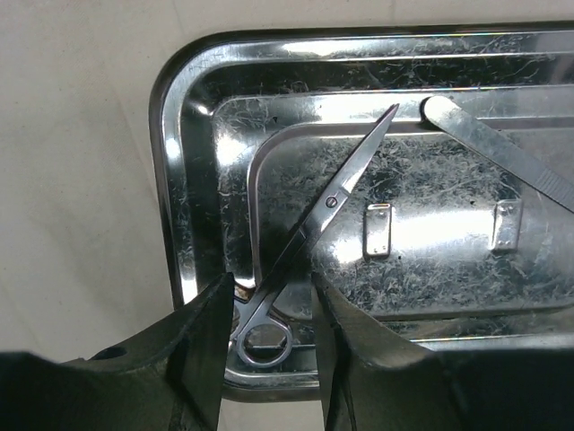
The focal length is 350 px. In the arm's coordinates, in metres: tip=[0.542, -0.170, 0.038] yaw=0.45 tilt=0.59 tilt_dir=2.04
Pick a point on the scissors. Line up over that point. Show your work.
Scissors: at (310, 243)
Spot straight below the gripper: (275, 263)
Gap right in the picture: about 0.016 m
Gap up in the picture: about 0.010 m
Picture right, in the arm's axes = (cos(yaw), sin(yaw)) = (cos(0.45), sin(0.45)) = (0.900, 0.435)
Picture up, in the arm's axes = (-sin(yaw), cos(yaw)) = (-0.435, 0.900)
Move = gap right * picture right + gap up * picture up = 0.016 * (0.900, 0.435) + 0.010 * (-0.435, 0.900) = (0.010, 0.016) m
Goal = tip + move = (0.542, -0.170) + (0.010, 0.016) = (0.552, -0.154) m
Distance to move = sqrt(0.010^2 + 0.016^2) = 0.019 m
Lined up before moving (within 0.02 m)? 0.019 < 0.02, so yes
